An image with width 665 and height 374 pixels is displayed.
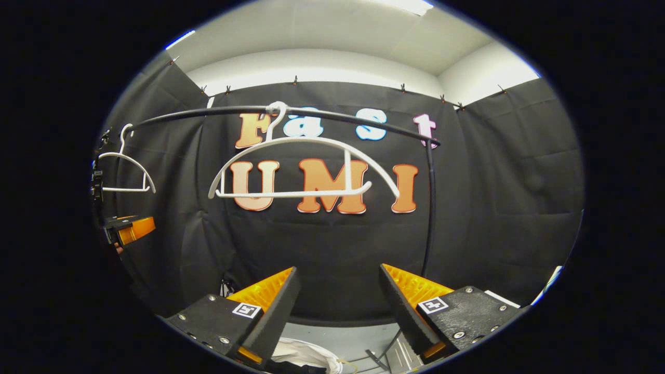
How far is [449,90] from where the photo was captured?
1.269 meters

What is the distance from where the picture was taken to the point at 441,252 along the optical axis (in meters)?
0.842

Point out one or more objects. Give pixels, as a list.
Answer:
- white laundry hamper (306, 356)

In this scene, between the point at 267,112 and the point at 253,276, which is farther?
the point at 253,276

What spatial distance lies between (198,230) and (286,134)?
3.078ft

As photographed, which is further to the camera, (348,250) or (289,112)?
(348,250)

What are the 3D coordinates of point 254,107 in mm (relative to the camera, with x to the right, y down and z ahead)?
(-157, -189, 265)

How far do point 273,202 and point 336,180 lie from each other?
0.398m

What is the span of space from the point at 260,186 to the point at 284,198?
7.13 inches

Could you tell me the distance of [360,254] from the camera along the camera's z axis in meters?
0.868

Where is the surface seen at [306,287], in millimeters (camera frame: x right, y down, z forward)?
(-165, 671, 853)

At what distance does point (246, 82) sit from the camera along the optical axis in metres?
1.041

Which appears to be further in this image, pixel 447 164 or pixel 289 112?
pixel 447 164

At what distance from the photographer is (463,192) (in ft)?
2.809

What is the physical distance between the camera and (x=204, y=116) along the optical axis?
2.696ft

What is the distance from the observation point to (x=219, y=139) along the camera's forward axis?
0.873m

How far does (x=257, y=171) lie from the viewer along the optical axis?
935 mm

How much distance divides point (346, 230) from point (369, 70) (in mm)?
1656
